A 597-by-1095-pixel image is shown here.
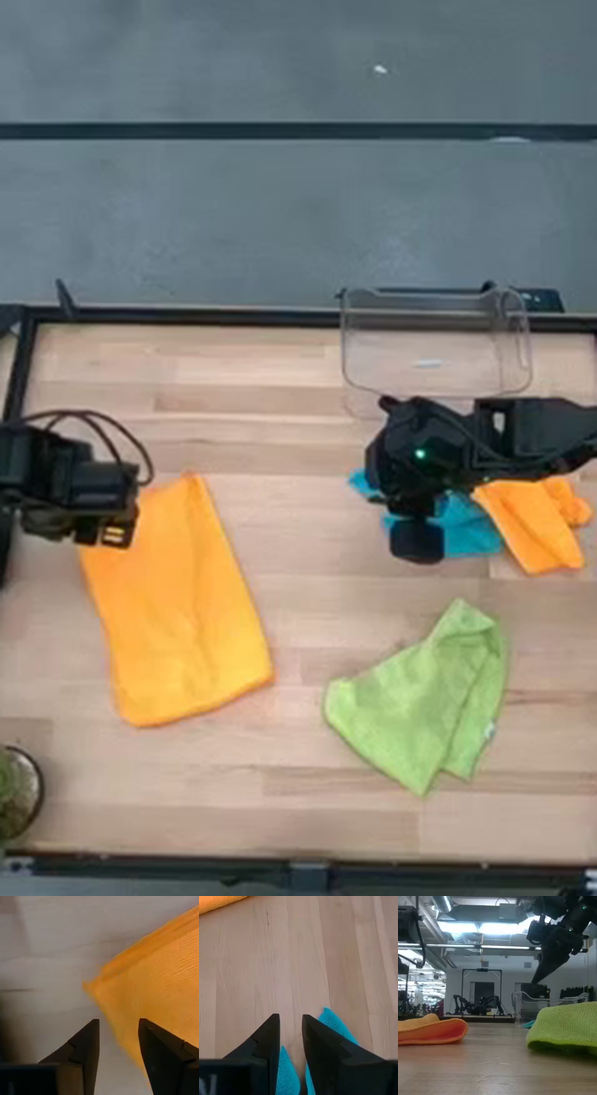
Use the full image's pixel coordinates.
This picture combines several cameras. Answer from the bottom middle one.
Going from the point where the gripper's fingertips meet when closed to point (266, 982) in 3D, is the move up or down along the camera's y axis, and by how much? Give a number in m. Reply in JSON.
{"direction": "up", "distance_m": 0.035}

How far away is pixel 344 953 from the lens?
24.7 centimetres

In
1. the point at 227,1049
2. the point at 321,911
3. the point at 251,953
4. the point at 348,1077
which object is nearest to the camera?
the point at 348,1077

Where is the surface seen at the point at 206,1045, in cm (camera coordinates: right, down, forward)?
(-10.4, 5.6, 19.2)

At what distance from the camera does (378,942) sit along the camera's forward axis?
25.9 cm

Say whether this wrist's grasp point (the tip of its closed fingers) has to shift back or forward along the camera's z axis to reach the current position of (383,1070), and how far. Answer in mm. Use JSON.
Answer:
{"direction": "back", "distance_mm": 67}

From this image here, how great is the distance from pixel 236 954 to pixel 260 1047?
183 millimetres

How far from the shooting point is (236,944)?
0.223 metres

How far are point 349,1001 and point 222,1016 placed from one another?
0.512ft

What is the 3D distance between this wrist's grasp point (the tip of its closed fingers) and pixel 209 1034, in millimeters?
133

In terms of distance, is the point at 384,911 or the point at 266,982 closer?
the point at 266,982

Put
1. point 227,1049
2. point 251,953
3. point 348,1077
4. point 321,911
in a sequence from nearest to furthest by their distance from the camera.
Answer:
point 348,1077 → point 227,1049 → point 251,953 → point 321,911

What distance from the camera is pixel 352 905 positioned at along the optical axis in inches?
10.44

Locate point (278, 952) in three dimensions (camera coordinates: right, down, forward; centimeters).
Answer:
(-2.7, -5.6, 23.1)

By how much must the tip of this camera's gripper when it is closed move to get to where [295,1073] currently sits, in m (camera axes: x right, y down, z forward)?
(-0.001, 0.066, 0.086)

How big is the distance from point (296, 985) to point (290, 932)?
0.074 meters

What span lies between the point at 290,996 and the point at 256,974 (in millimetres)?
51

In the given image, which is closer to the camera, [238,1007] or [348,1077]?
[348,1077]

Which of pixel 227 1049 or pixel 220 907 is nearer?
pixel 227 1049

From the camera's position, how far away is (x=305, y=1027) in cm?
9.9

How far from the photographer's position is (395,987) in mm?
248

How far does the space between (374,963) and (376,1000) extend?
0.162 ft

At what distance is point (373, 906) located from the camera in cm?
27.1

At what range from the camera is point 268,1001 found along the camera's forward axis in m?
0.215

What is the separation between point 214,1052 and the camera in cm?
19.1

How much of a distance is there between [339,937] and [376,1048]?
149 millimetres

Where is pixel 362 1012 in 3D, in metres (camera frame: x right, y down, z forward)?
(0.078, 0.021, 0.233)
